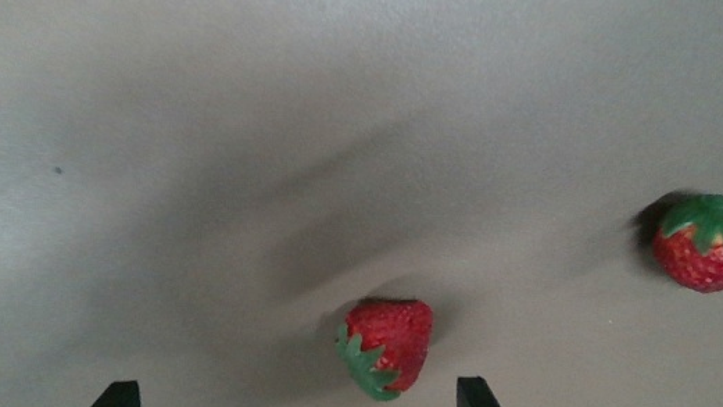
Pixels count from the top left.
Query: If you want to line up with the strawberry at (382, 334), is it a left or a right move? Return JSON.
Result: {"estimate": "right"}
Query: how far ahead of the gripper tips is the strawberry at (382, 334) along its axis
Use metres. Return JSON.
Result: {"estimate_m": 0.014}
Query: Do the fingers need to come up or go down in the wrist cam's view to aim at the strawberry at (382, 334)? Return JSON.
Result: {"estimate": "up"}
